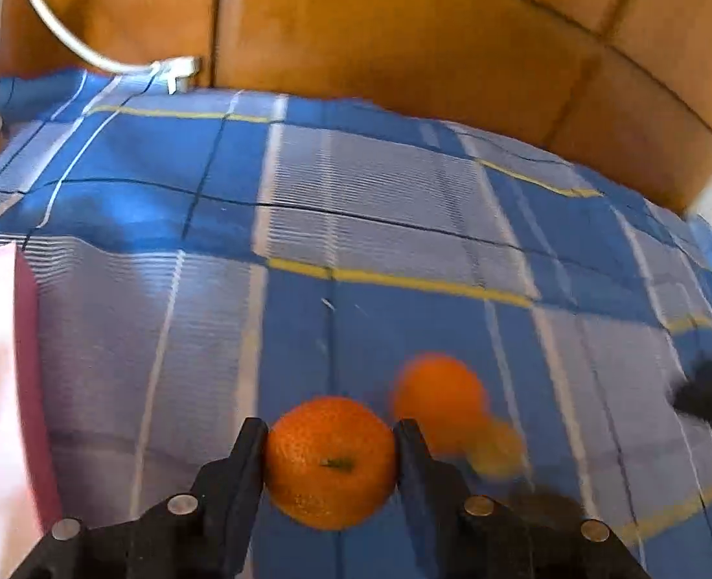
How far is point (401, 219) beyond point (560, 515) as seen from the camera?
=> 13.1 centimetres
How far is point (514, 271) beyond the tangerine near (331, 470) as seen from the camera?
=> 16.4 centimetres
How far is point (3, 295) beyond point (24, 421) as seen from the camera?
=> 3.7 centimetres
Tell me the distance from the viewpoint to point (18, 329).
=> 11.4 centimetres
